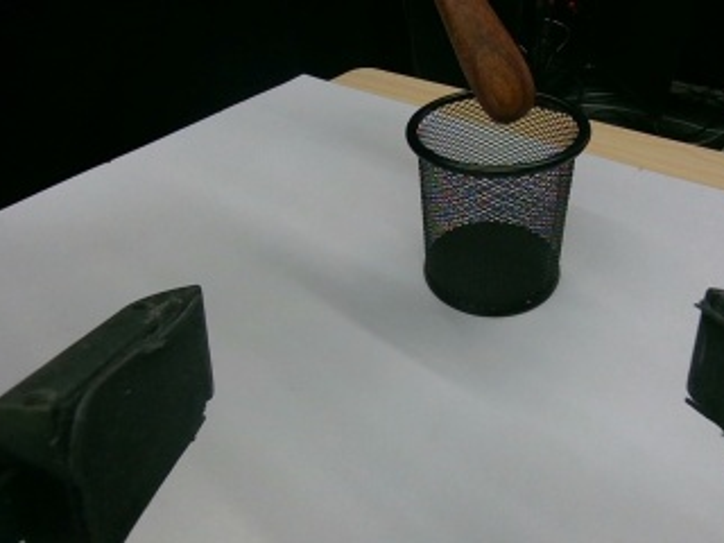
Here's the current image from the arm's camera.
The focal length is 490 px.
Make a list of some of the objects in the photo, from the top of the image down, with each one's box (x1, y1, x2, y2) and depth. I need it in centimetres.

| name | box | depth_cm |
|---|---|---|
| brown wooden handle | [434, 0, 536, 122] | 20.9 |
| black mesh pen holder | [407, 93, 591, 317] | 22.4 |

